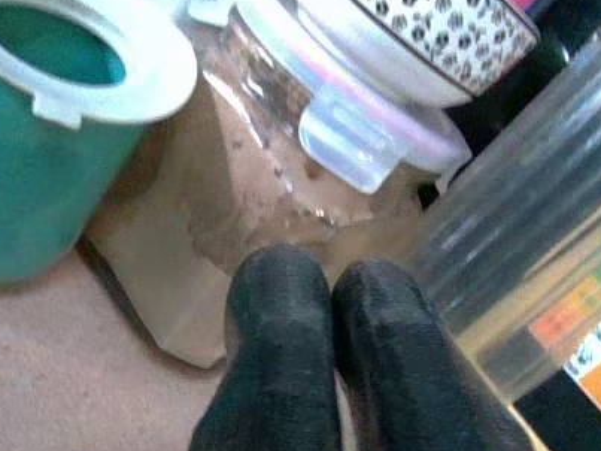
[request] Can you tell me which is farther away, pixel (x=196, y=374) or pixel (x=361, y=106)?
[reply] pixel (x=196, y=374)
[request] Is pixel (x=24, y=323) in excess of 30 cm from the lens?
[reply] no
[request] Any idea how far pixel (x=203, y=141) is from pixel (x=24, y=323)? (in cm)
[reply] about 9.5 cm
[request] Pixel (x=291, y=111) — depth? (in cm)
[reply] about 21.1 cm
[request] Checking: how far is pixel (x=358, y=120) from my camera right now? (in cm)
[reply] about 20.7 cm
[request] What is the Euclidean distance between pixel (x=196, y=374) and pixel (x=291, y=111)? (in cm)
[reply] about 12.3 cm
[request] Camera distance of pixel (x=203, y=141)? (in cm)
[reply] about 22.5 cm
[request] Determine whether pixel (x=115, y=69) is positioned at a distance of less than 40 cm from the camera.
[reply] yes
